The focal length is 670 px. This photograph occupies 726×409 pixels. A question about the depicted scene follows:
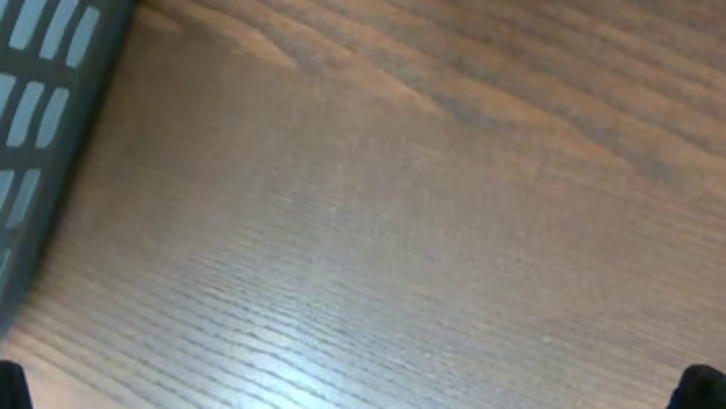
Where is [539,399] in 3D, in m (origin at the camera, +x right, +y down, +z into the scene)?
(0.080, 0.088, 0.309)

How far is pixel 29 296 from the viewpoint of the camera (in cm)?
33.4

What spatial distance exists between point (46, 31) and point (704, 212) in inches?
11.21

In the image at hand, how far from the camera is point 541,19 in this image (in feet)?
1.000

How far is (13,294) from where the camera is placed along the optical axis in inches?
12.59

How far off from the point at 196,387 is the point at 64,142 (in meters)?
0.132

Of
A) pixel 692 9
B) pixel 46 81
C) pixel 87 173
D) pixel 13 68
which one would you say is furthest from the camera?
pixel 87 173

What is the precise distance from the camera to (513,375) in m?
0.310

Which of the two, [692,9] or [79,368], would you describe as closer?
[692,9]

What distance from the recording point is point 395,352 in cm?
31.5

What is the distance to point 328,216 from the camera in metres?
0.317

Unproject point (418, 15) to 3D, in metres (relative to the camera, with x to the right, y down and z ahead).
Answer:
(0.026, -0.089, 0.311)

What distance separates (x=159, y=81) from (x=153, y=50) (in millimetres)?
16

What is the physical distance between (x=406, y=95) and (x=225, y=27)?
95 millimetres

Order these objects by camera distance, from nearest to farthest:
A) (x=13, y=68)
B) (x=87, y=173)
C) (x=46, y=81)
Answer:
1. (x=13, y=68)
2. (x=46, y=81)
3. (x=87, y=173)

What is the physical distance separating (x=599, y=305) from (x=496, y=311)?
1.79 inches

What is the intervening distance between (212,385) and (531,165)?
0.183 metres

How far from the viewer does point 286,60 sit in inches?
12.50

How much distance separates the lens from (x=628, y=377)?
30.4cm

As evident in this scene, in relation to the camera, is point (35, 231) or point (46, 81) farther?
point (35, 231)

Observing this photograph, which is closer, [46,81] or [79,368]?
[46,81]

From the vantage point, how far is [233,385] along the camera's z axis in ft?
1.063

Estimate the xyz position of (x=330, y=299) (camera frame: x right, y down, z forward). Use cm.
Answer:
(-1.6, 4.4, 31.8)
